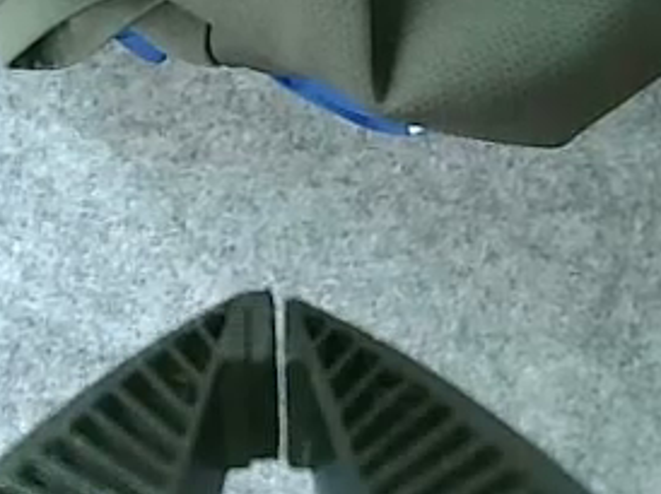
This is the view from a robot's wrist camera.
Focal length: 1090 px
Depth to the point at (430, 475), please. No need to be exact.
4 in.

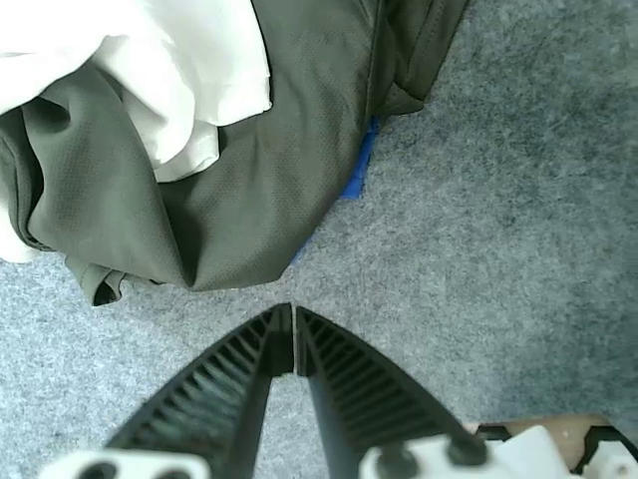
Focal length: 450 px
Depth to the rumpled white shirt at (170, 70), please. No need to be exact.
7 in.

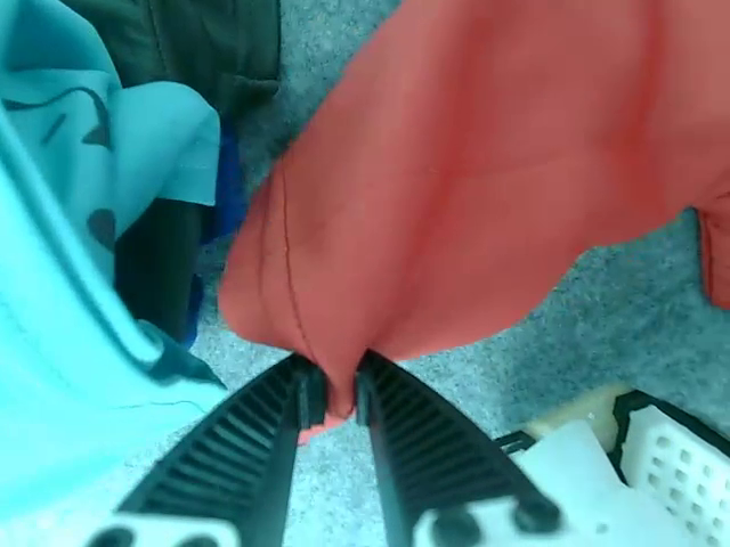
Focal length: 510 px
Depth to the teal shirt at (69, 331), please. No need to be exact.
4 in.

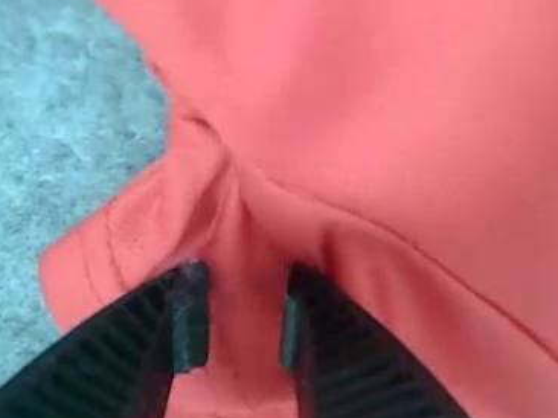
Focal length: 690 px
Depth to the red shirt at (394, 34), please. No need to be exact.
4 in.

